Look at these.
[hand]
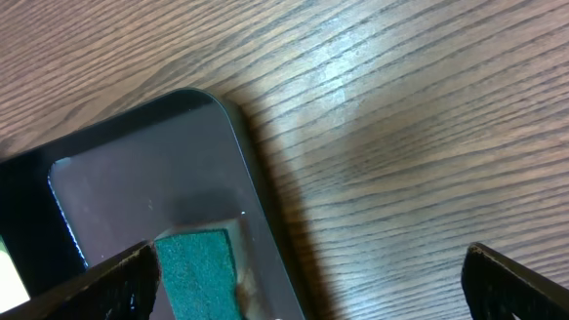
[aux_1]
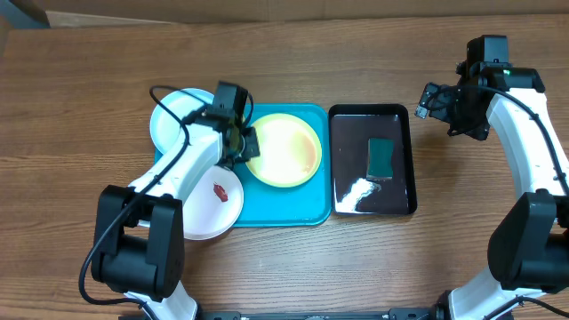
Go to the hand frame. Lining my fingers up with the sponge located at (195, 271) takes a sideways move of 0.076 meters to the left.
